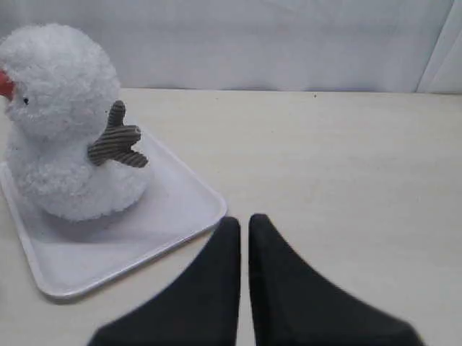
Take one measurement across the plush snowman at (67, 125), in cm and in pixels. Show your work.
Real size: about 18.2 cm
Endpoints: (43, 26), (91, 218)
Size in pixels = sqrt((91 - 43)^2 + (218 - 26)^2) = 198 px
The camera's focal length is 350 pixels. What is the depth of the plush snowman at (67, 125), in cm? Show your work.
Depth = focal length * real size / size in pixels = 350 * 18.2 / 198 = 32.2 cm
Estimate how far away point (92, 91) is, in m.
0.297
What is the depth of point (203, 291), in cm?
7.2
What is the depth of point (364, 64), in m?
0.689
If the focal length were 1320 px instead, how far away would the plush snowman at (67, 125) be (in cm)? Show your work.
Depth = focal length * real size / size in pixels = 1320 * 18.2 / 198 = 121.3 cm
